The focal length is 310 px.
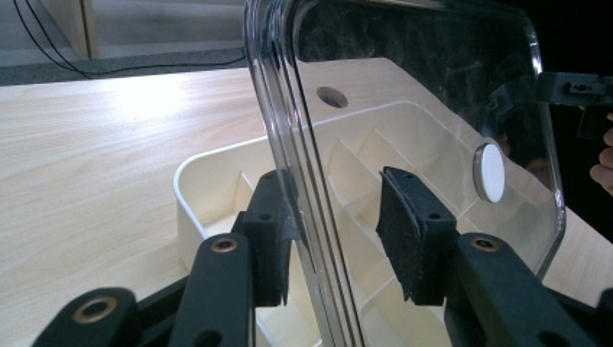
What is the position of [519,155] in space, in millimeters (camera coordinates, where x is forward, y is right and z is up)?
(272, 186, 16)

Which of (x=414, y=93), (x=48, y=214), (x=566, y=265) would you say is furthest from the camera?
(x=566, y=265)

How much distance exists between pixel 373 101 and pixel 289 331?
0.17m

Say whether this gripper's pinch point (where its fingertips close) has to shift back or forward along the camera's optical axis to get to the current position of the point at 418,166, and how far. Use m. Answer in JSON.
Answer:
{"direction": "forward", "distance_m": 0.085}

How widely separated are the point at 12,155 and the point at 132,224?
0.354 ft

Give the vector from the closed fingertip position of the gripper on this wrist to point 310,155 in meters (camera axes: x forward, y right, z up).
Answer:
(-0.027, -0.009, 0.012)

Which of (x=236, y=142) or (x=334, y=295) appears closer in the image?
(x=334, y=295)

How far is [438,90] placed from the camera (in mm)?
212

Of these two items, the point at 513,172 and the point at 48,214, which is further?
the point at 513,172

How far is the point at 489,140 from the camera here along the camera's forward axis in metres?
0.25

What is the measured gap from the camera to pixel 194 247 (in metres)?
0.19

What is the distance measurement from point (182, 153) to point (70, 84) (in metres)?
0.13

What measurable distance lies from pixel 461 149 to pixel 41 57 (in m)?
1.48

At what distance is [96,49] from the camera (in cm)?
125.5

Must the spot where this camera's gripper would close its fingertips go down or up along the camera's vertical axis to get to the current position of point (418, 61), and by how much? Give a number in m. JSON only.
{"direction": "up", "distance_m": 0.077}

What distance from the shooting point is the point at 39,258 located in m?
0.20

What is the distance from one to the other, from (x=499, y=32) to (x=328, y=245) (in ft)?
0.87

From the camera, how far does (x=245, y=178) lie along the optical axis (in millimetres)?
236

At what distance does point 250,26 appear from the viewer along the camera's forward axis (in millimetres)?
82

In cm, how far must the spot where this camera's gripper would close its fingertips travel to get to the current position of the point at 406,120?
10.0

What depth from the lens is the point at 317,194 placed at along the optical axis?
8.7 centimetres

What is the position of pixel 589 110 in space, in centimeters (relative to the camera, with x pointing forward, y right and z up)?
(27.6, 25.1, 5.6)

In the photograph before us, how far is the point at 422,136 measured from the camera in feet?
0.66

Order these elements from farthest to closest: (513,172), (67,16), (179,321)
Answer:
(67,16), (513,172), (179,321)

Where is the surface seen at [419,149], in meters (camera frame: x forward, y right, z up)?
(0.200, 0.072, 0.015)

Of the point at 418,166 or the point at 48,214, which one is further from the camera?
the point at 48,214
